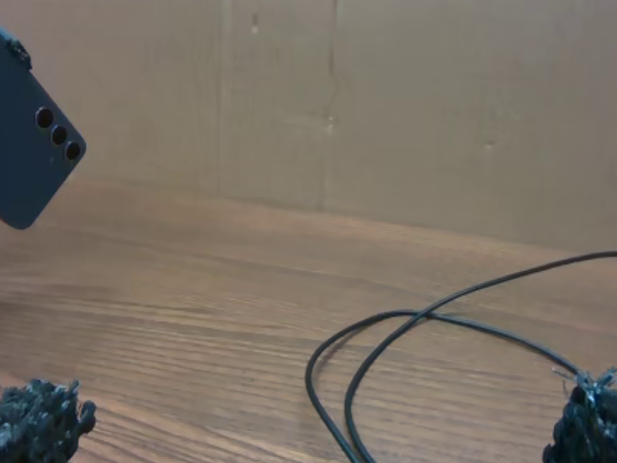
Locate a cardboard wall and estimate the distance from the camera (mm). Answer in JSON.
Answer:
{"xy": [453, 76], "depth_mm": 550}

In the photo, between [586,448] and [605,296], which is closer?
[586,448]

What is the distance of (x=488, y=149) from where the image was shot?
22.33 inches

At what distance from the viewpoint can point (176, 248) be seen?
1.801 ft

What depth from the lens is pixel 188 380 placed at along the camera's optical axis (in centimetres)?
36.6

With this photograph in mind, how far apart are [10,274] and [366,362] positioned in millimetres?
356

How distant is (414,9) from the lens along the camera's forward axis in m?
0.536

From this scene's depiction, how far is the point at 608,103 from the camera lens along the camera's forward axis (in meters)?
0.511

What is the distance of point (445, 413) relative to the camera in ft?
1.130

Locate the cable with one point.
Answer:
(359, 366)

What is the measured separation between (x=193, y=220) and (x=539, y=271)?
0.403 meters

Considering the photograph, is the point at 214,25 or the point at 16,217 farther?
the point at 214,25

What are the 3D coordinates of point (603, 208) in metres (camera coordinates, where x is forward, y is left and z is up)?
(0.552, -0.335, 0.026)

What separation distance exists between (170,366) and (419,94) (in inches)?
15.57

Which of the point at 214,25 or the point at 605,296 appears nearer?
the point at 605,296

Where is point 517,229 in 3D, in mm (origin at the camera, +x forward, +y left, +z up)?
(592, -252, 2)

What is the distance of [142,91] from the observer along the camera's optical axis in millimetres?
674

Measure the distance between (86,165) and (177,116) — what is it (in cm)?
18.0

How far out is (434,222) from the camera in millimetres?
620
